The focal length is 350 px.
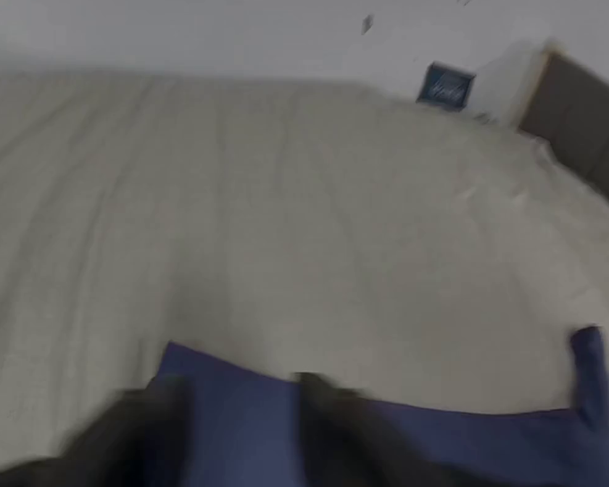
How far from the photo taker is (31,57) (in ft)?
1.97

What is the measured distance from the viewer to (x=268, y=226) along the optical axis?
0.35 m

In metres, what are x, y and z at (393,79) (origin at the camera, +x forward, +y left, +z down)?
(0.885, -0.260, -0.445)

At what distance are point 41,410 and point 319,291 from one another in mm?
247

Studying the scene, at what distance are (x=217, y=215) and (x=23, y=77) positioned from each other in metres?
0.57

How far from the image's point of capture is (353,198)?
42.4cm

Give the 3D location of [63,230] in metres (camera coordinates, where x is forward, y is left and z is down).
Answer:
(0.280, 0.229, -0.010)

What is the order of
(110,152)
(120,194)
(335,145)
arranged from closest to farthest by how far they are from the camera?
(120,194) < (110,152) < (335,145)

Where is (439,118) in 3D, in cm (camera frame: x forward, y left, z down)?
(70.0, -29.9, -26.2)

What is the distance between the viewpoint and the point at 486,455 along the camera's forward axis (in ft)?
0.76

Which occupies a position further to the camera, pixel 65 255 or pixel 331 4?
pixel 331 4

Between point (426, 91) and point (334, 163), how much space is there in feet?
2.15

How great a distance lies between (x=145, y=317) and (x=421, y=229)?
32.3 centimetres

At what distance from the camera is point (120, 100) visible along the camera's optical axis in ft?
1.57

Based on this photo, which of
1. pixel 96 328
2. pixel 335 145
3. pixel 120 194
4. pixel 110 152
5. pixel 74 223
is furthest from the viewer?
pixel 335 145

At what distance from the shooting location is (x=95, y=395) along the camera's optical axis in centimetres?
19.9

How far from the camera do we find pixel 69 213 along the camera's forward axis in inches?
11.63

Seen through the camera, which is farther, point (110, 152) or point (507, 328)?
point (110, 152)

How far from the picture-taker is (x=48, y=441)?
16.5 centimetres

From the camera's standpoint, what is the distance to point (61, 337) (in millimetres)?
215

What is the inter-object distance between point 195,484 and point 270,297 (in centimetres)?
16.2

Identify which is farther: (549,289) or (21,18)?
(21,18)

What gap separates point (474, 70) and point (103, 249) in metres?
1.07
